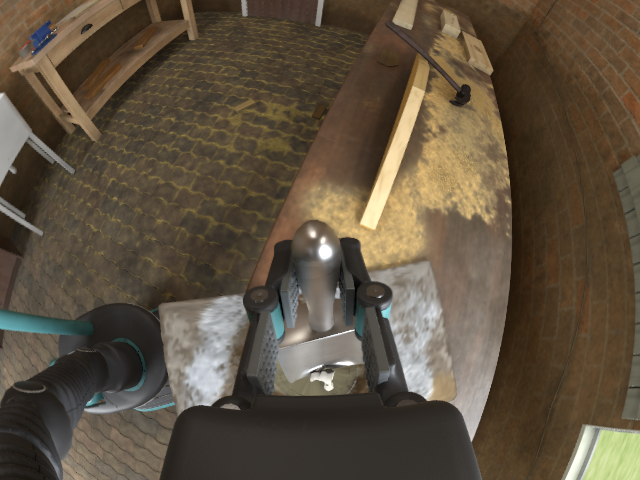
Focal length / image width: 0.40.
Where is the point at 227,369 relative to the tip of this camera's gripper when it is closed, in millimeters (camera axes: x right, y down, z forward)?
(-126, 161, 170)

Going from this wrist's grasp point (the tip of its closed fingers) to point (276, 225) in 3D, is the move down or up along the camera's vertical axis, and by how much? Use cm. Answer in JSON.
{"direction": "up", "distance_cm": 3.9}

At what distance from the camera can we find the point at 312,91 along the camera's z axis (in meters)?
1.567

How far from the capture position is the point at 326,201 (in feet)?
1.333

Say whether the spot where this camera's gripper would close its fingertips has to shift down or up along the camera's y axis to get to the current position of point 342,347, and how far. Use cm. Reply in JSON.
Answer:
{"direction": "down", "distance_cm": 8.7}

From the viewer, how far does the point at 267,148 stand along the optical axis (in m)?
1.372

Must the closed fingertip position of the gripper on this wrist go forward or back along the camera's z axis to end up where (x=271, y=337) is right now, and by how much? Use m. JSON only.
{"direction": "back", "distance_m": 0.042}

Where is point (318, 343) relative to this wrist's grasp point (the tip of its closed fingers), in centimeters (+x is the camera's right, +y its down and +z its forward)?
(0.0, 8.0, 9.2)

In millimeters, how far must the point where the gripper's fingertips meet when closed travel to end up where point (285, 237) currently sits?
251

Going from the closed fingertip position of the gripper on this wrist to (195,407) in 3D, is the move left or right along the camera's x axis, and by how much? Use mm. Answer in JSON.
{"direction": "left", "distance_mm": 29}

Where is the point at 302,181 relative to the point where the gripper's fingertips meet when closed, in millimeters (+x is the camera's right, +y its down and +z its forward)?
(-28, -113, 278)

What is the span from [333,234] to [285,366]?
0.138 m

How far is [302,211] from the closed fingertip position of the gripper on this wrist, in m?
0.269

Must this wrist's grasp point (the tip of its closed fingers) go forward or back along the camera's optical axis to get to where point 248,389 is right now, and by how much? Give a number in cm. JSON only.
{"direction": "back", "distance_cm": 6.4}

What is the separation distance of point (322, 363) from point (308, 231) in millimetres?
214

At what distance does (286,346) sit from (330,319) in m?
0.034

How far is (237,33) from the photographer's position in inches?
70.77

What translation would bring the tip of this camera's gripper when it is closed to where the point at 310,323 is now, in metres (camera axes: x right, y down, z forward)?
(-0.005, 0.038, 0.027)

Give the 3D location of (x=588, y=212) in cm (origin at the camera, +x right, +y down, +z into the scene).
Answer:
(114.2, -11.7, 65.3)

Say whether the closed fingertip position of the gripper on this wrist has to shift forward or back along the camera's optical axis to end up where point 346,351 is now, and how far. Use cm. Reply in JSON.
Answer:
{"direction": "forward", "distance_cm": 10.6}
